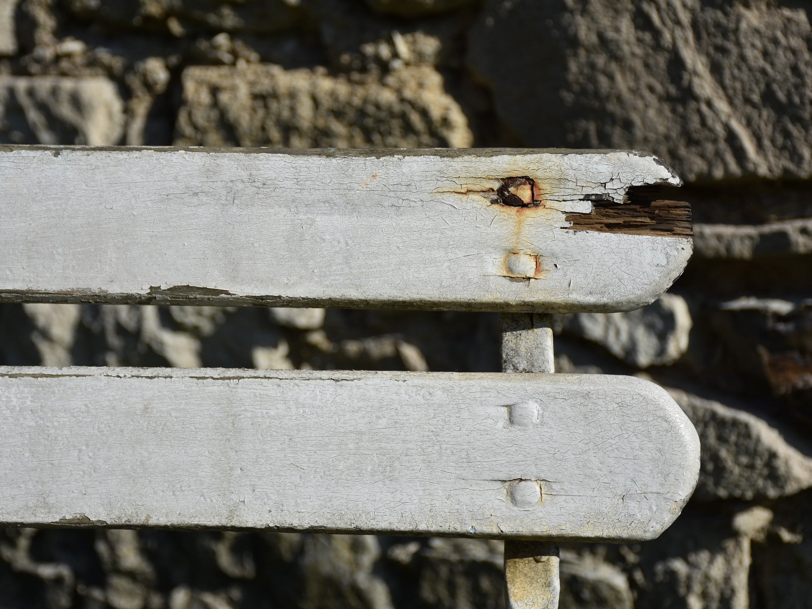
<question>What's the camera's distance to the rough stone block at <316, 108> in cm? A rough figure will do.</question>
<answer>64 cm</answer>
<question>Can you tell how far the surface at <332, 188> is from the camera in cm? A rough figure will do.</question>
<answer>40 cm</answer>
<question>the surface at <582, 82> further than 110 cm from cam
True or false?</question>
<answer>false</answer>
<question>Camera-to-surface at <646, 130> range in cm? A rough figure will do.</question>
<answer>59 cm</answer>
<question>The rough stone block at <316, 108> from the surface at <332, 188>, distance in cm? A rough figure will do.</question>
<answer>25 cm</answer>
